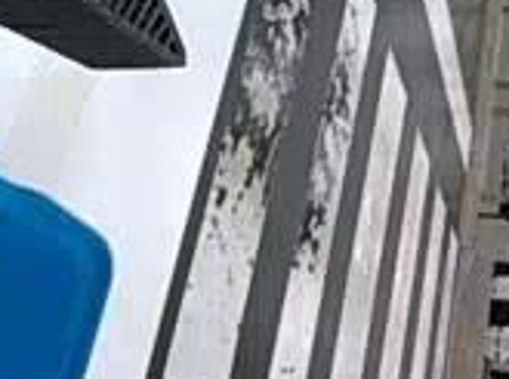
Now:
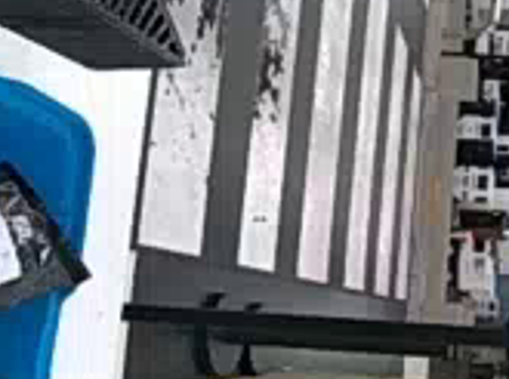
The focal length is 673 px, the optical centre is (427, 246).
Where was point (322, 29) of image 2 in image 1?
[365, 186]
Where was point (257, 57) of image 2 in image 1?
[301, 208]
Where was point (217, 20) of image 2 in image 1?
[266, 171]
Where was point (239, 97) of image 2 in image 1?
[279, 245]
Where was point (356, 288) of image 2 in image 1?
out of view
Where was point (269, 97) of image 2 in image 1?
[309, 247]
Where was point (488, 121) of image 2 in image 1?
out of view
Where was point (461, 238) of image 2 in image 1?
out of view
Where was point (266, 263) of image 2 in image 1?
out of view
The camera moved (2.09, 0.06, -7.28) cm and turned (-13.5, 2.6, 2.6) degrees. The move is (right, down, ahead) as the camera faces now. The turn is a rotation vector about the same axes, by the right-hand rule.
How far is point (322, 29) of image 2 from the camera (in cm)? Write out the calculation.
In image 1: (365, 186)
Lens distortion: small
Without the rotation = (365, 186) rotated by (13.5, -2.6, -2.6) degrees = (323, 23)
Shift in y = 23 − 29 = -6 px, too small to triangulate
Estimated depth ≈ 351.8 cm
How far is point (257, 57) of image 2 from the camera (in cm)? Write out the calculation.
In image 1: (301, 208)
Lens distortion: small
Without the rotation = (301, 208) rotated by (13.5, -2.6, -2.6) degrees = (258, 49)
Shift in y = 49 − 57 = -8 px, too small to triangulate
Estimated depth ≈ 273.6 cm
